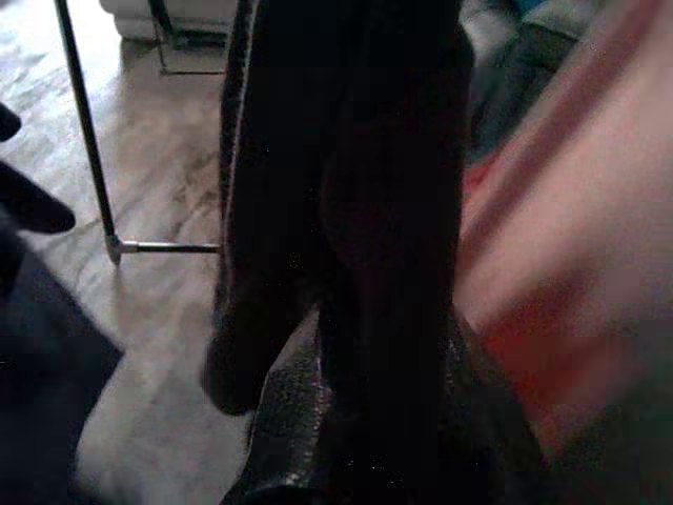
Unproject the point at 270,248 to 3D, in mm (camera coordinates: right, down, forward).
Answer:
(-14, 0, 89)

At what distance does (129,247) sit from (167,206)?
15.5 centimetres

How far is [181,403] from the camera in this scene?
2.296ft

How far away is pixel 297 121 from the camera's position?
0.075 meters

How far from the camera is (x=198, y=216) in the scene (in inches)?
36.37

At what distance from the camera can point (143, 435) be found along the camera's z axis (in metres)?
0.666

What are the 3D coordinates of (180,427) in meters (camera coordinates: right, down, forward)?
(-0.248, 0.286, 0.678)

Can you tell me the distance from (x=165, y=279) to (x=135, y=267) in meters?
0.066

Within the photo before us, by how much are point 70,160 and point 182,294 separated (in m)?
0.453

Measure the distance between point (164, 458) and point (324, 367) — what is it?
2.336 feet

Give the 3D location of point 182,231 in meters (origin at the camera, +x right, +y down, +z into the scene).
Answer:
(-0.322, -0.034, 0.895)

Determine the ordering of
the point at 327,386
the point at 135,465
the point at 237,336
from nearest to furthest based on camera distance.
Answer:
the point at 327,386
the point at 237,336
the point at 135,465

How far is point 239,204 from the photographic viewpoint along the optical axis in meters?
0.086

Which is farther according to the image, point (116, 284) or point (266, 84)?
point (116, 284)

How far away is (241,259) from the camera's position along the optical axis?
9.2cm

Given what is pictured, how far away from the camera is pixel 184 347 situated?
2.481ft

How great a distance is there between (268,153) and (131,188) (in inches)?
38.48

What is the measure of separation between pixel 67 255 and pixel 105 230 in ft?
0.401

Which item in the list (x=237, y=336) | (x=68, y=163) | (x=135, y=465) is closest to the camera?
(x=237, y=336)

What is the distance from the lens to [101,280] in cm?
81.1

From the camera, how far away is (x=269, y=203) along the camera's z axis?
0.084m

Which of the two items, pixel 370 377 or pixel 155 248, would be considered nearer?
pixel 370 377

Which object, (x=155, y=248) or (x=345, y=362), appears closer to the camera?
(x=345, y=362)
